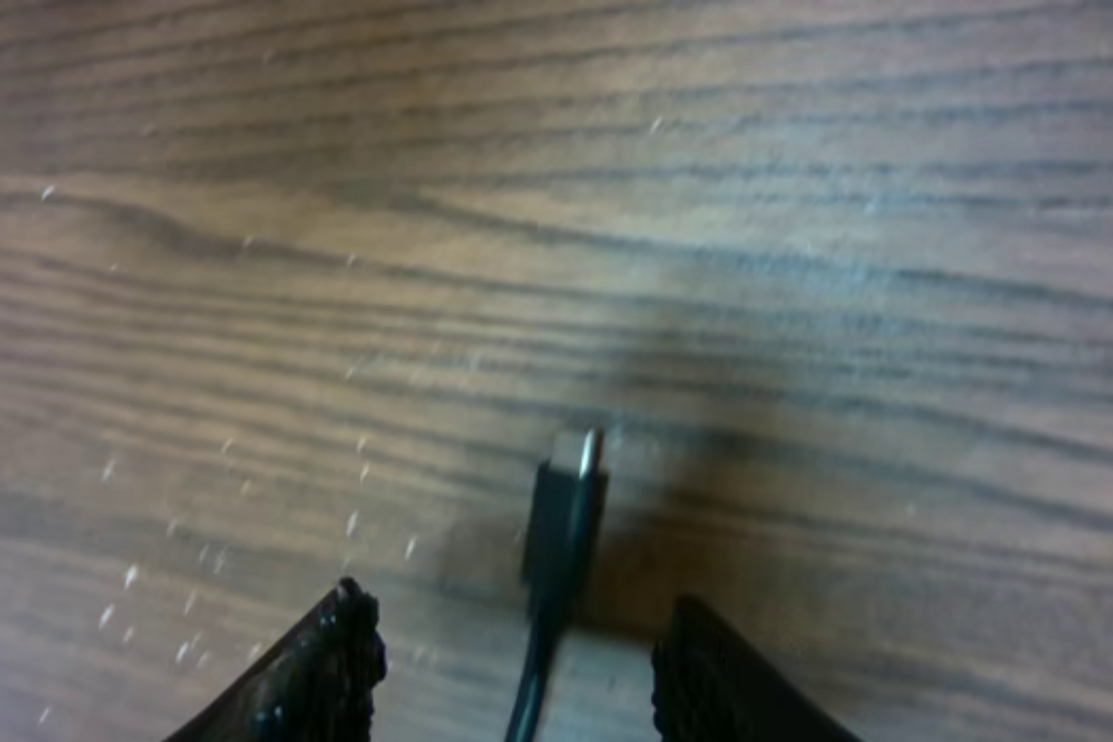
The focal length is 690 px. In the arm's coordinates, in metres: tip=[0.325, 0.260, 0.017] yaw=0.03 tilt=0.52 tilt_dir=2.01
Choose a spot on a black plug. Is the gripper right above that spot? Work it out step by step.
Black plug: at (563, 519)
Where the gripper would land: (566, 579)
Gap right in the picture: about -0.001 m
Gap up in the picture: about 0.011 m
Picture right, in the arm's axes = (cos(yaw), sin(yaw)) = (cos(0.03), sin(0.03)) = (1.000, 0.030)
Picture up, in the arm's axes = (-sin(yaw), cos(yaw)) = (-0.030, 1.000)
Move = gap right * picture right + gap up * picture up = -0.001 * (1.000, 0.030) + 0.011 * (-0.030, 1.000) = (-0.001, 0.011) m
New position = tip + move = (0.325, 0.260) + (-0.001, 0.011) = (0.324, 0.271) m
Length of the move = sqrt((-0.001)^2 + 0.011^2) = 0.011 m
Lined up (within 0.02 m)? 0.011 < 0.02, so yes
